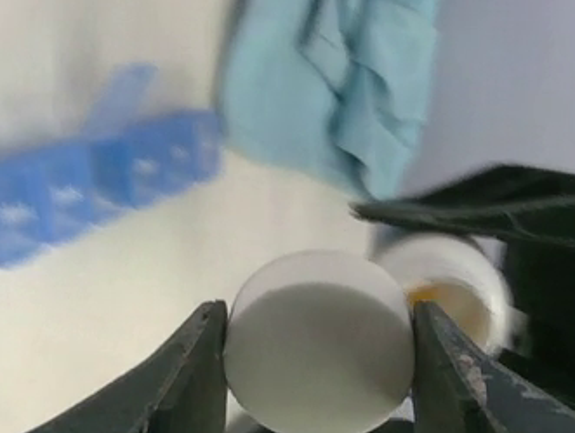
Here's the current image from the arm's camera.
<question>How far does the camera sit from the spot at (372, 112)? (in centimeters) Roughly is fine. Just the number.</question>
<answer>59</answer>
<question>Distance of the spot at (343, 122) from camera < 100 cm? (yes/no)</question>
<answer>Yes.</answer>
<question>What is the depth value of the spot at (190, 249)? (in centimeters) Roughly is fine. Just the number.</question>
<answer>43</answer>
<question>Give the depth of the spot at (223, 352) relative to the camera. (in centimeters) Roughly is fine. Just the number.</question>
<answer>13</answer>
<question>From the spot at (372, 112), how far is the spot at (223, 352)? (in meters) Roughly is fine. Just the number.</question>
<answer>0.48</answer>
